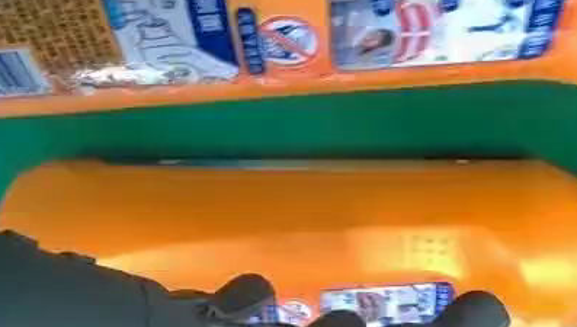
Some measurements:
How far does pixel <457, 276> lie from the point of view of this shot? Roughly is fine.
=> About 23 centimeters from the camera.
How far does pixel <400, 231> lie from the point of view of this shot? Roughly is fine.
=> About 23 centimeters from the camera.
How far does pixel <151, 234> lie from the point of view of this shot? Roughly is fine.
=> About 24 centimeters from the camera.
